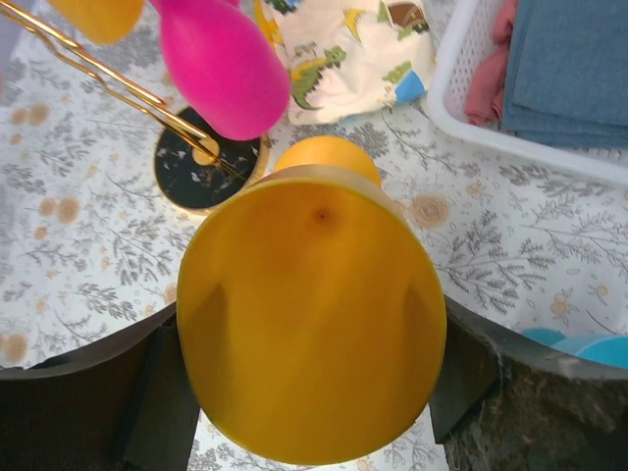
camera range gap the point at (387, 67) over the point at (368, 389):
29 centimeters
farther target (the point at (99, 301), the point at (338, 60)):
The point at (99, 301)
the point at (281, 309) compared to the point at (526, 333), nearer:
The point at (281, 309)
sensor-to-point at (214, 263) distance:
12 centimeters
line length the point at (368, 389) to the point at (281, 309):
4 centimeters
